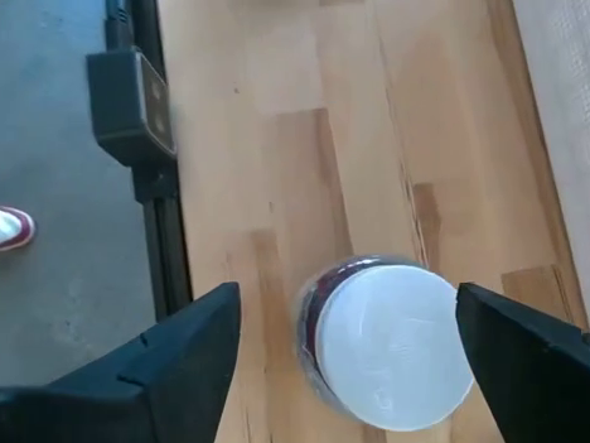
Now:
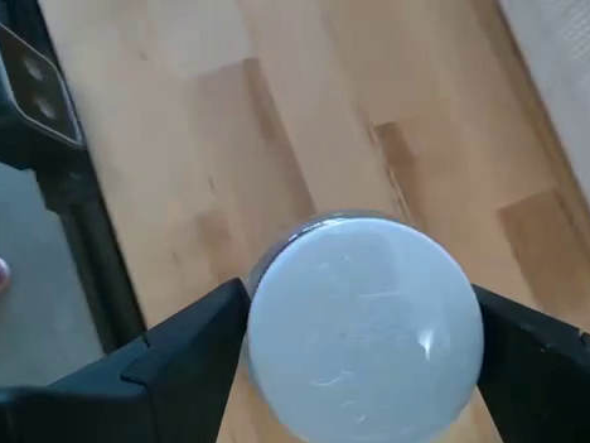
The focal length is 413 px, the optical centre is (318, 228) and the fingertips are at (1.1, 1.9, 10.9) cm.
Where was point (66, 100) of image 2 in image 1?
[170, 117]
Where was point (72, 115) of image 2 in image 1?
[172, 129]
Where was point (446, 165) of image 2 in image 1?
[466, 228]
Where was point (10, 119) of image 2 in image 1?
[139, 132]
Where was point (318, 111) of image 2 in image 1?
[368, 163]
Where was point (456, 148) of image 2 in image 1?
[477, 216]
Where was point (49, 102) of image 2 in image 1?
[162, 119]
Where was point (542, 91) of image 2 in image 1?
[557, 180]
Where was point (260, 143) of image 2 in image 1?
[316, 180]
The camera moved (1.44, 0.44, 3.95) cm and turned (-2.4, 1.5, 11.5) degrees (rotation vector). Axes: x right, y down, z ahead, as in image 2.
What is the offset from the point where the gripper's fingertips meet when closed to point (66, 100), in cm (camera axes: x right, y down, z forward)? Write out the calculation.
Match in image 1: (170, 117)
Lens distortion: small
Without the rotation = (170, 117) rotated by (2.4, -1.5, -11.5) degrees = (135, 131)
Disparity in x = 135 - 66 = 69 px
Pixels from centre = 135 - 318 = -183 px
Depth = (focal length * move right - pixels from centre * move ahead) / disparity = (413 * 1.44 - (-183) * 3.95) / 69 = (594.72 - (-722.85)) / 69 = 1317.57 / 69 = 19.1 cm
Right of the camera: about -11.8 cm
Down from the camera: about -6.0 cm
From the fingertips = (right, down, depth) - fingertips = (-11.8, -6.0, 19.1) - (1.1, 1.9, 10.9) = (-12.9, -7.9, 8.2) cm
Is that point where the fingertips would close? no
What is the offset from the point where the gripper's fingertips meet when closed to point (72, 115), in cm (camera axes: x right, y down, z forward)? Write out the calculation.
Match in image 1: (172, 129)
Lens distortion: small
Without the rotation = (172, 129) rotated by (2.4, -1.5, -11.5) degrees = (139, 142)
Disparity in x = 139 - 72 = 67 px
Pixels from centre = 139 - 318 = -179 px
Depth = (focal length * move right - pixels from centre * move ahead) / disparity = (413 * 1.44 - (-179) * 3.95) / 67 = (594.72 - (-707.05)) / 67 = 1301.77 / 67 = 19.4 cm
Right of the camera: about -11.7 cm
Down from the camera: about -5.4 cm
From the fingertips = (right, down, depth) - fingertips = (-11.7, -5.4, 19.4) - (1.1, 1.9, 10.9) = (-12.8, -7.3, 8.5) cm
Is that point where the fingertips would close? no
